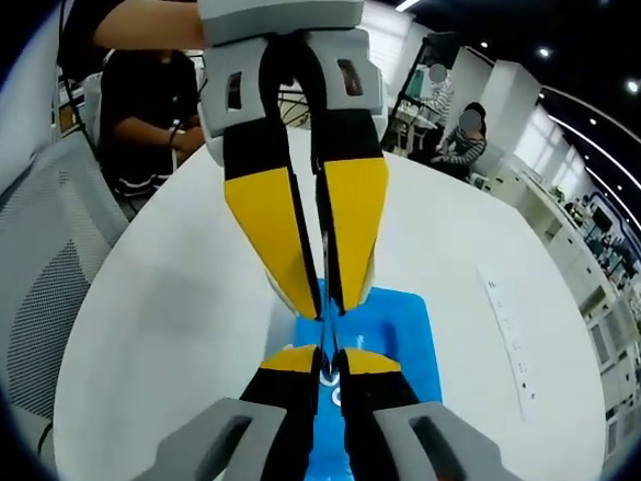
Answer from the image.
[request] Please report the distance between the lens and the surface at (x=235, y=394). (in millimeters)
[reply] 154 millimetres
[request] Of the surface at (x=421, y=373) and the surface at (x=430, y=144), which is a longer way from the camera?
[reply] the surface at (x=430, y=144)
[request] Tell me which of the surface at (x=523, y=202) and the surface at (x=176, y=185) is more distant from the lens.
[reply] the surface at (x=523, y=202)
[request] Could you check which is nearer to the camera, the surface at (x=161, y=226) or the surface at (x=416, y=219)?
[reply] the surface at (x=161, y=226)
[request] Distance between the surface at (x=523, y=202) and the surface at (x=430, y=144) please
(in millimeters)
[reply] 1519 millimetres
